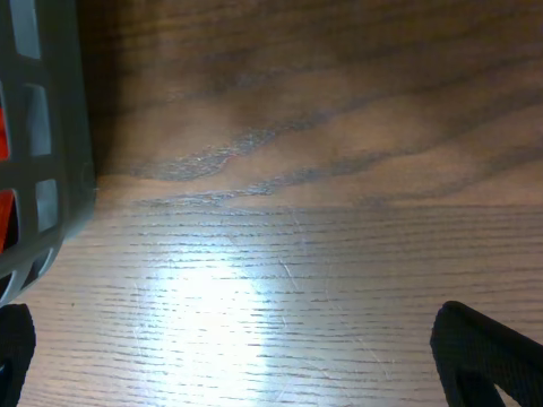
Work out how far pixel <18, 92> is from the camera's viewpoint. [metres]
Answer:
0.123m
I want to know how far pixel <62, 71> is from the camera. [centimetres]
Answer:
15.1cm
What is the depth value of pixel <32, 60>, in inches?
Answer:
5.1in
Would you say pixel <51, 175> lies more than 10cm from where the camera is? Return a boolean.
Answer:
True
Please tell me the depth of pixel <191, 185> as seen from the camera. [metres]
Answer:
0.181m
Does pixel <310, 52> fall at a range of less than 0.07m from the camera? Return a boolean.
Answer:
False
